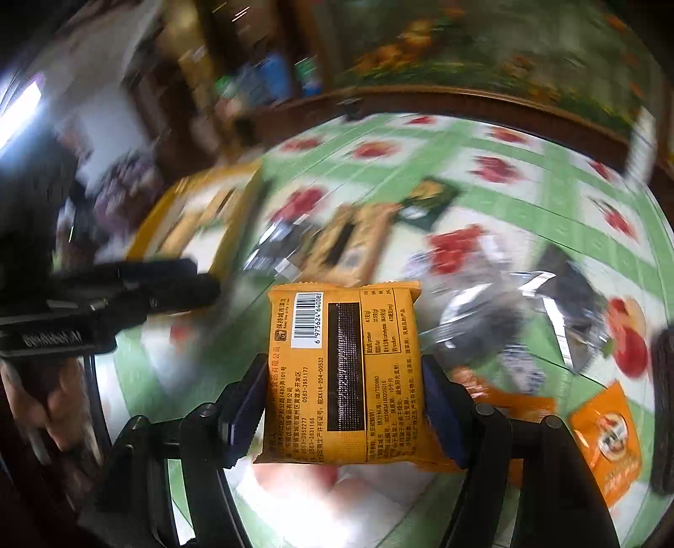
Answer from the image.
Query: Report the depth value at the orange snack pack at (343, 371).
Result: 10.2 cm.
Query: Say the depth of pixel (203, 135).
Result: 298.8 cm.
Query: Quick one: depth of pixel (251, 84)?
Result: 122.9 cm.
